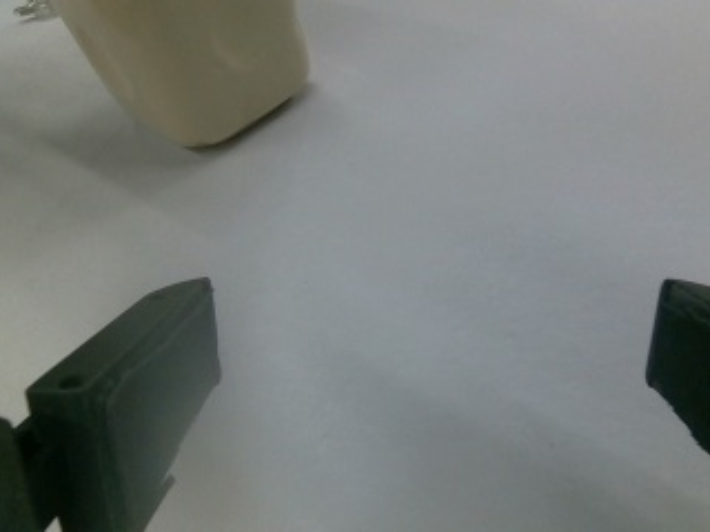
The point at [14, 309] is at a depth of 18.4 cm.
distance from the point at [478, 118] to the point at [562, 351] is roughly 11.8 cm
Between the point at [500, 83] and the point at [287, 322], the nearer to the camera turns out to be the point at [287, 322].
